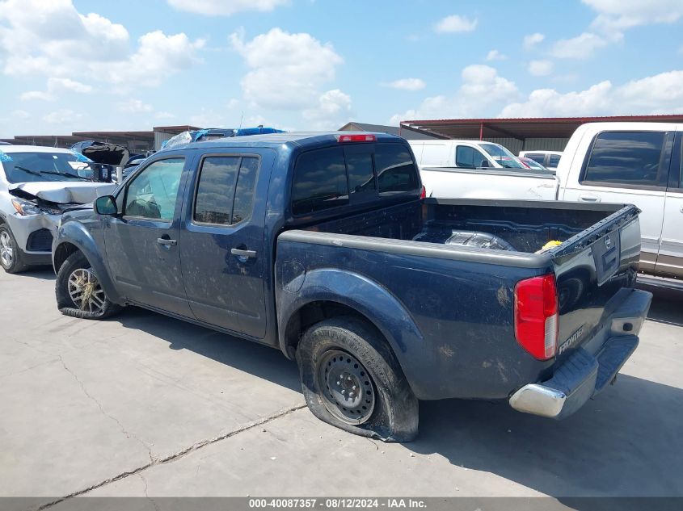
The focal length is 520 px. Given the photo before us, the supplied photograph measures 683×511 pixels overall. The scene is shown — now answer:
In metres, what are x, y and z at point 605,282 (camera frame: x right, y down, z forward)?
(1.62, 0.16, 3.20)

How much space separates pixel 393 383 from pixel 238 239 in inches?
59.2

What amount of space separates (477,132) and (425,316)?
27853 mm

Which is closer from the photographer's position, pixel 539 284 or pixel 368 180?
pixel 539 284

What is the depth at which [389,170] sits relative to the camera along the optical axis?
4.50 m

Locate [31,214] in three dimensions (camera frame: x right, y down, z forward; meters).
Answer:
(-4.39, -0.58, 7.38)

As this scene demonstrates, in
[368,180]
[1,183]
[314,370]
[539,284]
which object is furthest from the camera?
[1,183]

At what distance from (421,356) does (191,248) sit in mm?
2090

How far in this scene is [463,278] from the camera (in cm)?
267

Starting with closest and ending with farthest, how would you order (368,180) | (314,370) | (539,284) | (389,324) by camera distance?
1. (539,284)
2. (389,324)
3. (314,370)
4. (368,180)

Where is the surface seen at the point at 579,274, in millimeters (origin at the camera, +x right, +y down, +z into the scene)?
(1291, 105, 2826)

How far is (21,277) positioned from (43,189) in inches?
52.8

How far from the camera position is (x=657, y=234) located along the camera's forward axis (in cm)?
559

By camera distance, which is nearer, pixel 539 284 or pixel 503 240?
pixel 539 284

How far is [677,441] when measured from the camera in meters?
3.42

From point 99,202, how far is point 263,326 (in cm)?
208

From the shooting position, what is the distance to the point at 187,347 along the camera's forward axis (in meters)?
4.95

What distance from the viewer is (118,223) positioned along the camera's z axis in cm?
475

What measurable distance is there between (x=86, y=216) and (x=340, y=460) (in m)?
3.66

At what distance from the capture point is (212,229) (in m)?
3.92

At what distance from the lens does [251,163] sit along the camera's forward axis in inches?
148

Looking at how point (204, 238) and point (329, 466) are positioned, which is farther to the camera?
point (204, 238)

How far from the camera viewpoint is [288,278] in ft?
11.4
